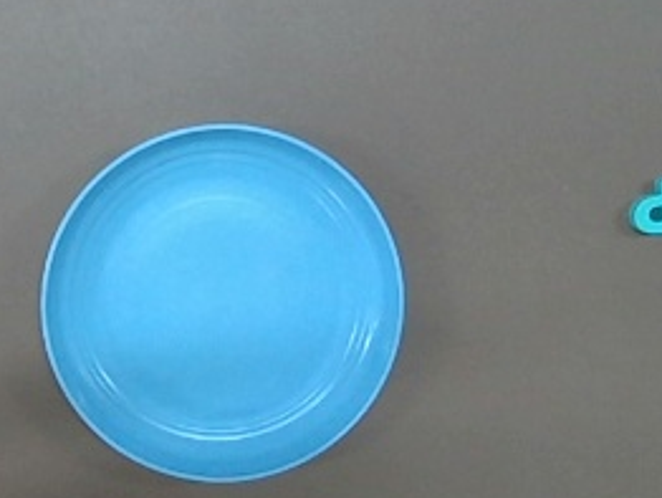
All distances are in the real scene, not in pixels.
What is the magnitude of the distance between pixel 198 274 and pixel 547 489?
24.5cm

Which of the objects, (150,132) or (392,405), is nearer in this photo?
(150,132)

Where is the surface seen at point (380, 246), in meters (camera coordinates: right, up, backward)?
(0.025, 0.001, -0.547)

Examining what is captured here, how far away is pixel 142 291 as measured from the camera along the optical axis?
0.540m

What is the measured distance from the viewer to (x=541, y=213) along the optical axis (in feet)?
1.929

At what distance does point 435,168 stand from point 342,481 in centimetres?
18.9

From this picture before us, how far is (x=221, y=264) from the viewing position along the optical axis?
1.797ft

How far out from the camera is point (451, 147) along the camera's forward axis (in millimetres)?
573

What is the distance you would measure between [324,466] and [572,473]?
5.81 inches

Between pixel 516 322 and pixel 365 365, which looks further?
pixel 516 322

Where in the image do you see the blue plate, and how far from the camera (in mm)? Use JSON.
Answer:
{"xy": [226, 299], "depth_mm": 550}

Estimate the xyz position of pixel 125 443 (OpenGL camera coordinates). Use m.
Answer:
(-0.114, -0.108, -0.532)

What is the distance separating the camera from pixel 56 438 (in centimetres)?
54.6

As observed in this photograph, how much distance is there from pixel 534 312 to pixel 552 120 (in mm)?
110

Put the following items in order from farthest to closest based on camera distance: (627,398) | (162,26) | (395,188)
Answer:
(627,398) > (395,188) > (162,26)

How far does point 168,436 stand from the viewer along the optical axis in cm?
54.4

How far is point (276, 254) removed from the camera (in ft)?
1.814

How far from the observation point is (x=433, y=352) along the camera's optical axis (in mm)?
585
